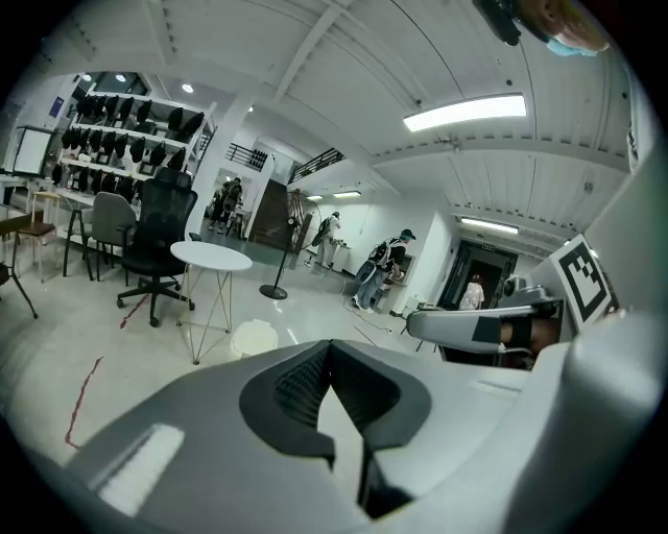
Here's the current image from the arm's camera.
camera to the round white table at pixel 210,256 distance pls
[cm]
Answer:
Looks like 77 centimeters.
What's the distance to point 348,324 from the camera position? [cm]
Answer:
Approximately 210 centimeters.
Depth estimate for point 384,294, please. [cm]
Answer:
I'd say 302 centimeters.
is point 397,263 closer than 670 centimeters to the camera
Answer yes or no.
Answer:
yes
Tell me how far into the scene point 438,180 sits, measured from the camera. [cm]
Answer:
Close to 257 centimeters.
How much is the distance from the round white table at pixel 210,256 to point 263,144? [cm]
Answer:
roughly 976 centimeters
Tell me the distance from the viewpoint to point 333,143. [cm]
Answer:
235 centimeters from the camera.
